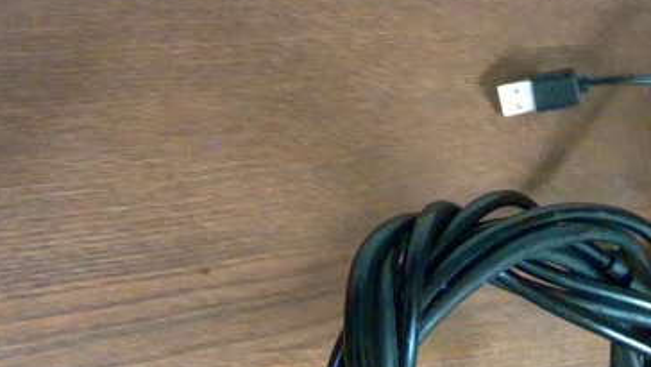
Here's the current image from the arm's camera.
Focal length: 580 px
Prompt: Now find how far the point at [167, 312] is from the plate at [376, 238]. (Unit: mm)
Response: I can't tell, because I don't see any plate.

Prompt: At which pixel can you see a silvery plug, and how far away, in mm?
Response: [523, 92], 222 millimeters

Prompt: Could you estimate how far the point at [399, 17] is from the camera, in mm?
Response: Measured from the camera, the point at [399, 17] is 231 millimeters away.

